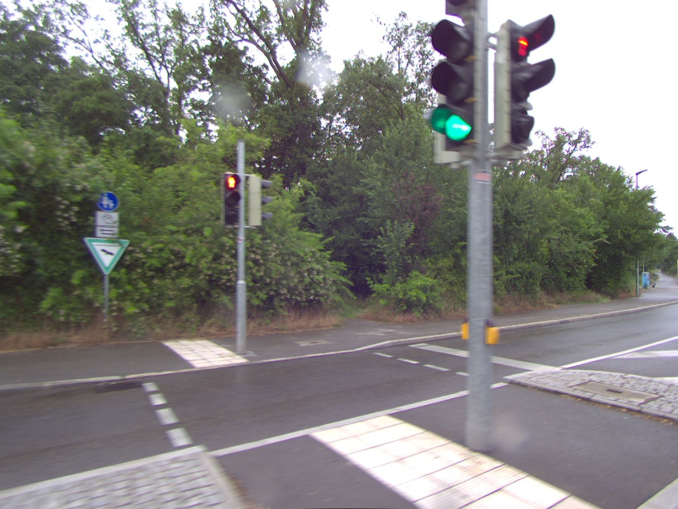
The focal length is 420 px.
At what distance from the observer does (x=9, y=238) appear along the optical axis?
25.9 feet

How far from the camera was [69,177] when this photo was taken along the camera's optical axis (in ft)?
27.0

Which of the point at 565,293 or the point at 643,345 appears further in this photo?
the point at 565,293

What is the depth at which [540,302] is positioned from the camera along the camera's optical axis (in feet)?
58.9

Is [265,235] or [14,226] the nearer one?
[14,226]

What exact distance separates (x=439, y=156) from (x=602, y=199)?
2822 centimetres

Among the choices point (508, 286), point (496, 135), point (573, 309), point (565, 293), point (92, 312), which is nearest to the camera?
point (496, 135)

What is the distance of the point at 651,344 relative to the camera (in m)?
8.15

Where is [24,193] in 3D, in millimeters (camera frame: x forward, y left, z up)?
(8285, 6068, 1133)

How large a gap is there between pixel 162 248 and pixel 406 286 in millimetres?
7014

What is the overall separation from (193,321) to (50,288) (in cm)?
295

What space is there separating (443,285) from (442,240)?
5.26ft

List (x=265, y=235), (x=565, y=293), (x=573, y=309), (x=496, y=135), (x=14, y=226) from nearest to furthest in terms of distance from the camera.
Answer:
(x=496, y=135) → (x=14, y=226) → (x=265, y=235) → (x=573, y=309) → (x=565, y=293)

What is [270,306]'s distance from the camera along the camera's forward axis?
1136 cm

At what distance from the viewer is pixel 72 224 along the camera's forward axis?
30.6 ft

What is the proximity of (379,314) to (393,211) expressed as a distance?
3417 millimetres

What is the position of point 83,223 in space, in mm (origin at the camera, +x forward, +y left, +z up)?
(9323, 5571, 648)

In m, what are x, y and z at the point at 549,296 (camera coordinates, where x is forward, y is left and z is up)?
(21.92, -11.29, -2.17)

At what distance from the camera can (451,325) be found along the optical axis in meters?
10.6

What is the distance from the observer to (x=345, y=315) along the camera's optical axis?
1423 cm

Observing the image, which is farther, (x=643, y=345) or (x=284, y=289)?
(x=284, y=289)

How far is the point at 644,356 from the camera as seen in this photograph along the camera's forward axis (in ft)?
23.1

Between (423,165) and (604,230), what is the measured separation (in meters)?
19.8
